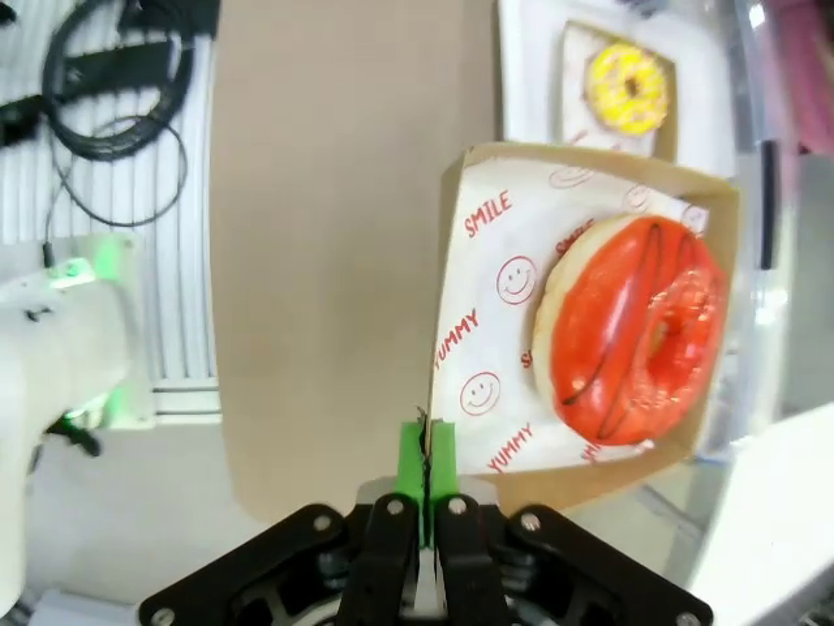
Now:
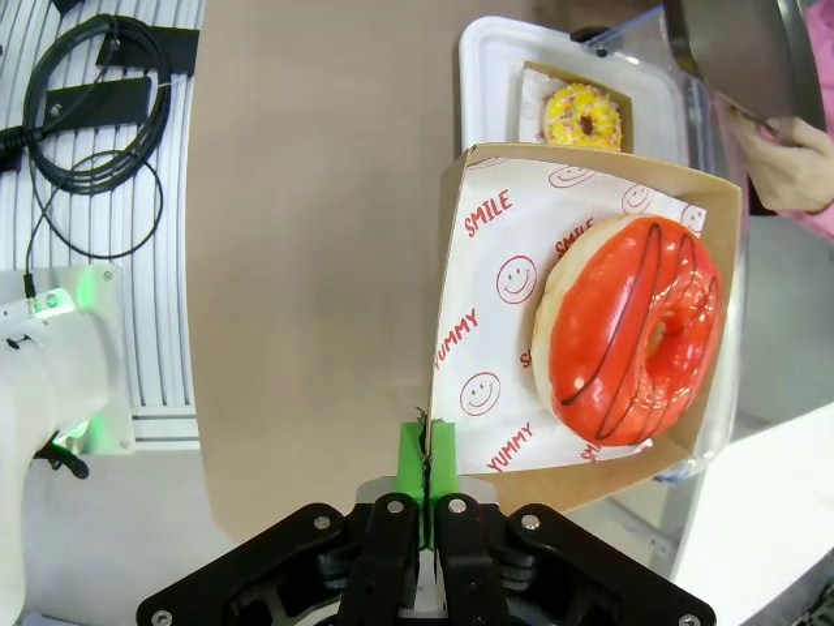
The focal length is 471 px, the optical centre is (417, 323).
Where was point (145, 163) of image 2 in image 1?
[168, 128]
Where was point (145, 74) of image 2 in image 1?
[167, 37]
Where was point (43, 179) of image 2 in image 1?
[62, 146]
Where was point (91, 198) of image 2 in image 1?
[112, 165]
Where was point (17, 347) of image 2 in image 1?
[35, 319]
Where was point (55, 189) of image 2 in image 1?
[75, 157]
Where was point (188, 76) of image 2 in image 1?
[211, 37]
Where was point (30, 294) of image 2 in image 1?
[49, 264]
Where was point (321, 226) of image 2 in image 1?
[354, 187]
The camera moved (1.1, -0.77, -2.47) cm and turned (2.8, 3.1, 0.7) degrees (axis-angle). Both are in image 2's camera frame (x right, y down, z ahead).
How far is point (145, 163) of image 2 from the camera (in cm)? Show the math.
Same point in image 1: (168, 128)
Lens distortion: too large to triangulate
Depth by eye ~ 47.8 cm
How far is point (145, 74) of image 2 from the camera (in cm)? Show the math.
Same point in image 1: (167, 37)
Lens distortion: too large to triangulate
Depth by eye ~ 45.1 cm
